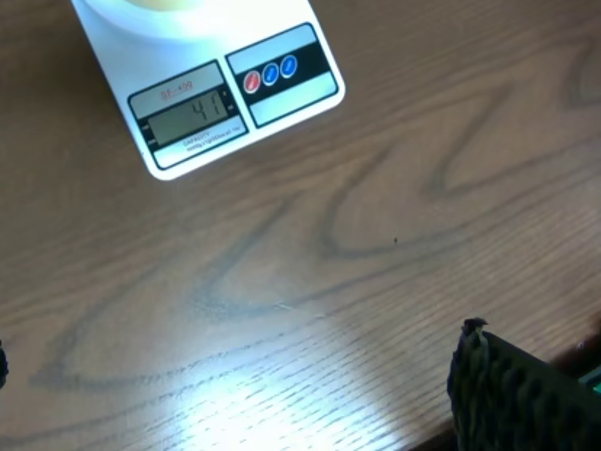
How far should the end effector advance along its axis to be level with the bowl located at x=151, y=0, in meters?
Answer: 0.218
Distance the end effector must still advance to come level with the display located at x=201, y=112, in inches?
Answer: 9.5
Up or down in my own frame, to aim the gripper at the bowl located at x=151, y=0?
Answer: up
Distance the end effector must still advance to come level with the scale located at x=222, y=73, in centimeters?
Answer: 25.6
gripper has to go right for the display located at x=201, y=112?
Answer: No.
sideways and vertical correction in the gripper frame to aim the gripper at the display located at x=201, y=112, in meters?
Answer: left by 0.021 / down by 0.022
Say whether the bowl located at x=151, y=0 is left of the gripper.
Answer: Yes.
